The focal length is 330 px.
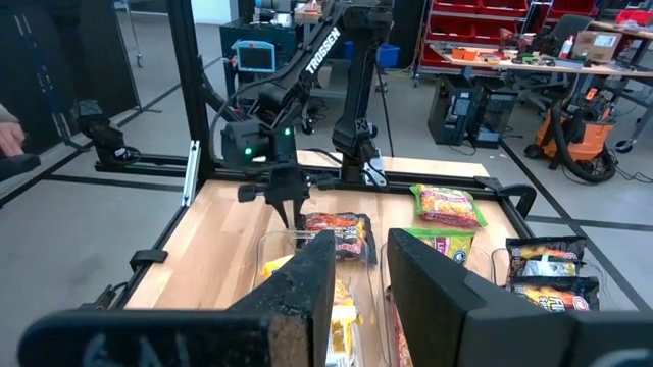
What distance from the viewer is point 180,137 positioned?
108.03 inches

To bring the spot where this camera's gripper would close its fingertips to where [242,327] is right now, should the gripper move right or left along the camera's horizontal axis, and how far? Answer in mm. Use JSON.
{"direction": "left", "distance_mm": 20}

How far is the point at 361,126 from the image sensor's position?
73.9 cm

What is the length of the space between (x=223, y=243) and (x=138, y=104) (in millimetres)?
3245

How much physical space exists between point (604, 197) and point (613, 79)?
1.83 meters

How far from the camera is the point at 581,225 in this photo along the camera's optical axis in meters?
2.11

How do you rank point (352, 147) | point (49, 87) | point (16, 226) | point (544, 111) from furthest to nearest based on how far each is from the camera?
point (544, 111), point (49, 87), point (16, 226), point (352, 147)

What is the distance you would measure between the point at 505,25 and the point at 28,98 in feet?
15.68

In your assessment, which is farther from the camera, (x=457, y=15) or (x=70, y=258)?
(x=457, y=15)

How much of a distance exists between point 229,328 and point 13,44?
3031 mm

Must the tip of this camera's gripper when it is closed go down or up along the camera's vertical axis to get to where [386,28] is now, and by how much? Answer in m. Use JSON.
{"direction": "up", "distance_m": 0.325}

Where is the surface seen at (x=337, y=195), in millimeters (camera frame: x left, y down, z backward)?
(-22, 25, -791)

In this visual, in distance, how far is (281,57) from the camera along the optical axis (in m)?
2.60

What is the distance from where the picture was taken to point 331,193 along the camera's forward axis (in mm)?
798

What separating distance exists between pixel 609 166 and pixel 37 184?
4.29 metres

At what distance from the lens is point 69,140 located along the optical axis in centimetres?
260.9

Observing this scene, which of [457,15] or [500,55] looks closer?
[500,55]

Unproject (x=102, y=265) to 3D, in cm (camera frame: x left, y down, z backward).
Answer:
(111.2, 40.0, -160.4)

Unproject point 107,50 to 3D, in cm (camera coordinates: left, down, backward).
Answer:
(190.3, -115.9, -280.5)

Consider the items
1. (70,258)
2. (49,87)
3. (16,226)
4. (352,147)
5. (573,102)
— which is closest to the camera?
(352,147)

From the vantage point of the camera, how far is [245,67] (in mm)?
2580

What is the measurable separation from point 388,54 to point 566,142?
2010 mm

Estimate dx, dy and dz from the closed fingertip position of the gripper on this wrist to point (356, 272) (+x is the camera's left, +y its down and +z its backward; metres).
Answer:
(-0.041, 0.140, -0.483)

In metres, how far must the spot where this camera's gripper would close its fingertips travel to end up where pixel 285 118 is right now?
0.47

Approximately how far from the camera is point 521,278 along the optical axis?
447mm

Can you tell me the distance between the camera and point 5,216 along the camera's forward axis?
185.6 cm

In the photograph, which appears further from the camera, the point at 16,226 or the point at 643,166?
the point at 643,166
